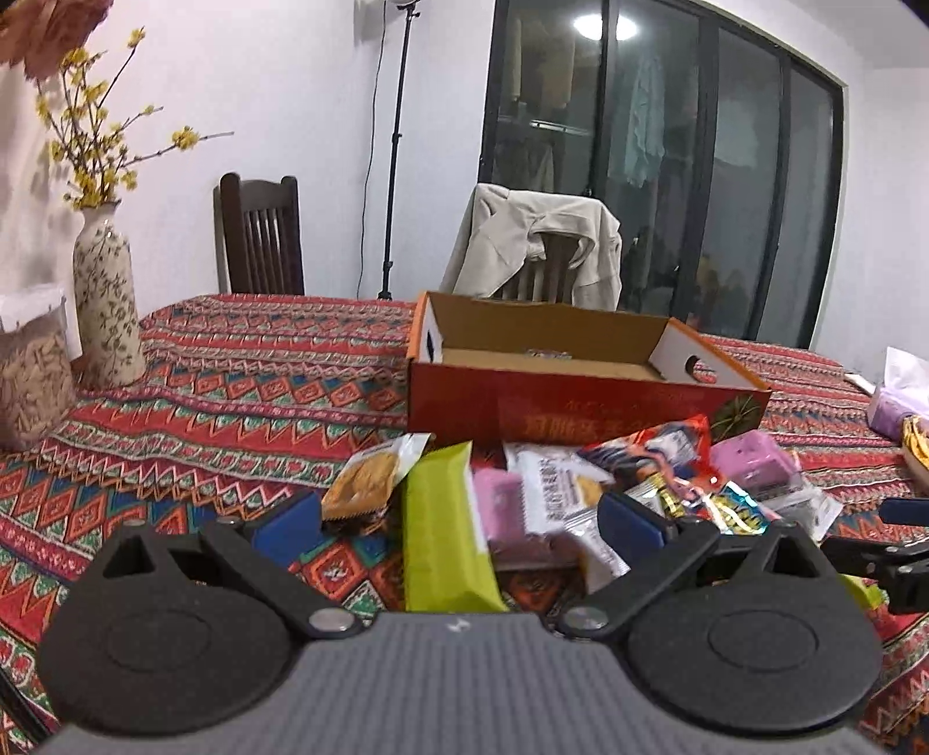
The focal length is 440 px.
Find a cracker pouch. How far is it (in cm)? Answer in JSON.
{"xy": [446, 557], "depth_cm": 19.2}
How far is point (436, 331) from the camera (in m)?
0.503
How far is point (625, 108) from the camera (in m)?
2.038
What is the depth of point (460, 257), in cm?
134.3
